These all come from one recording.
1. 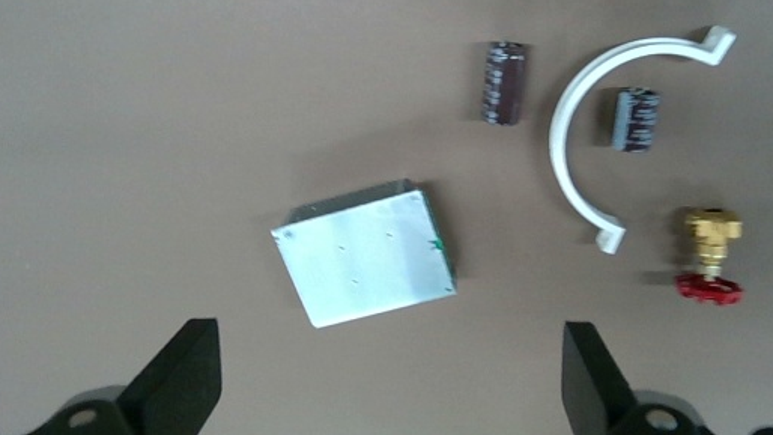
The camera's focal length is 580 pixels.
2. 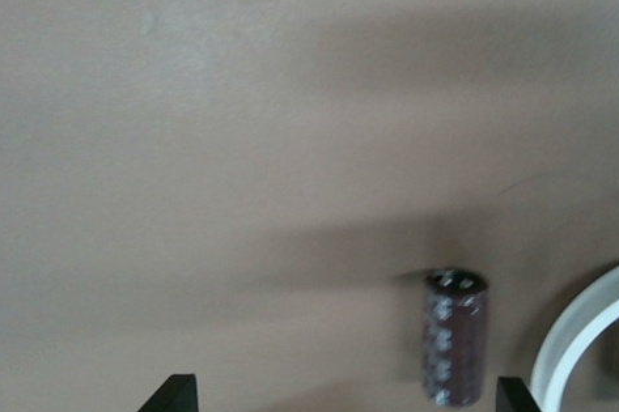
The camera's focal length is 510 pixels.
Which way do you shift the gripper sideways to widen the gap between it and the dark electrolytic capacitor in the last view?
left
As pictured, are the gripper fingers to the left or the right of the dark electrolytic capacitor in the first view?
left
